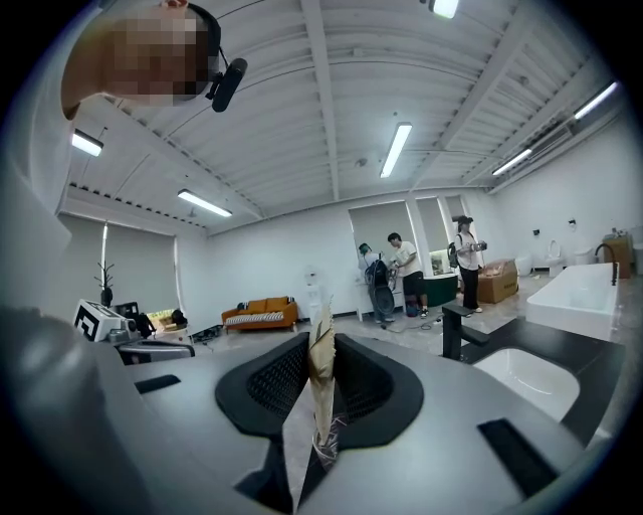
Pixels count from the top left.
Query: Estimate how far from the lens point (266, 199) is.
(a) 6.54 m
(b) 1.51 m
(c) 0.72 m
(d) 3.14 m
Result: d
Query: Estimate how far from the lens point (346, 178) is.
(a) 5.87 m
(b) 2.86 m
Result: b
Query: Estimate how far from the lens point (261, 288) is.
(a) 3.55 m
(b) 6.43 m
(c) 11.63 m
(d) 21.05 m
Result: a
